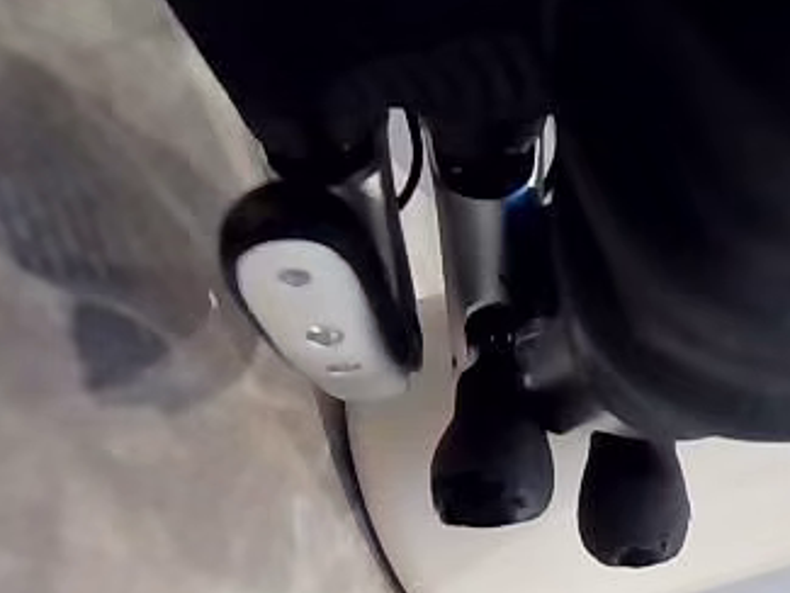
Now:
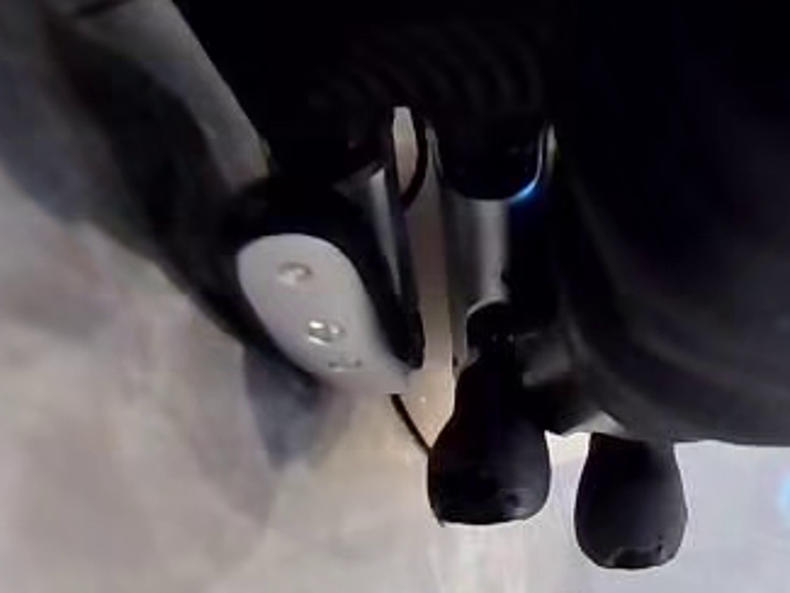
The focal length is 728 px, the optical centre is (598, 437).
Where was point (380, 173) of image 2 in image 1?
on the gripper
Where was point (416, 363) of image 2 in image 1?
on the gripper
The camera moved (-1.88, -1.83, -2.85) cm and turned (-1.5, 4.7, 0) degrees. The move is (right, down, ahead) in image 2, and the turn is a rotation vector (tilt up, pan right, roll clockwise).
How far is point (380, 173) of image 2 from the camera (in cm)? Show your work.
Same point in image 1: it moves with the camera, so can't triangulate
Estimated depth: about 9.2 cm
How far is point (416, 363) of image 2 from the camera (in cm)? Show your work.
Same point in image 1: it moves with the camera, so can't triangulate
Estimated depth: about 12.6 cm
